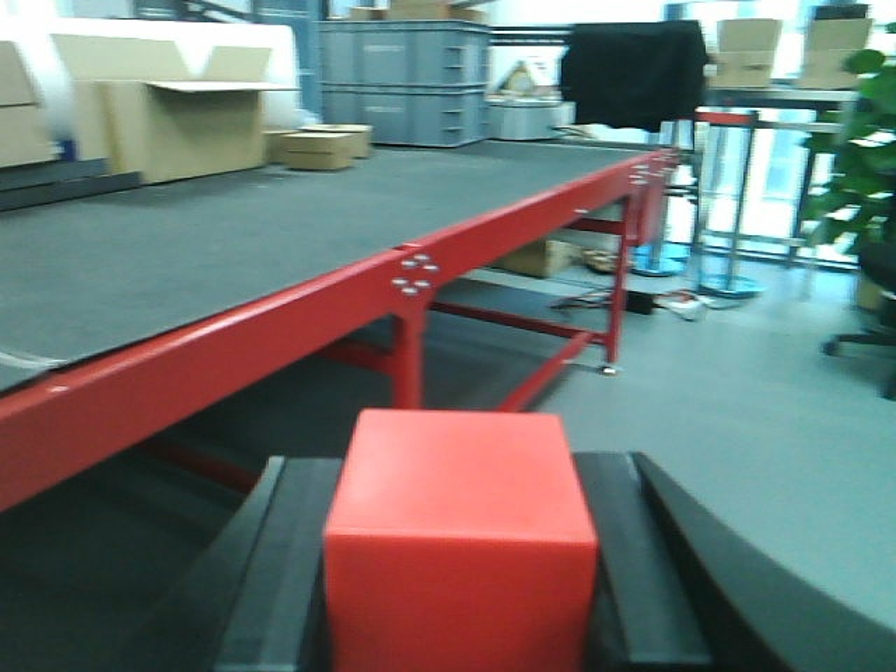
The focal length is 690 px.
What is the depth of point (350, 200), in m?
1.548
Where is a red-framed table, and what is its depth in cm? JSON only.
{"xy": [212, 268], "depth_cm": 105.6}
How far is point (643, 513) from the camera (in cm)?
9.7
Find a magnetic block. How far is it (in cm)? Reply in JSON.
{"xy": [462, 538], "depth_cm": 8.5}
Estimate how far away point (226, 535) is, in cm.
10.4
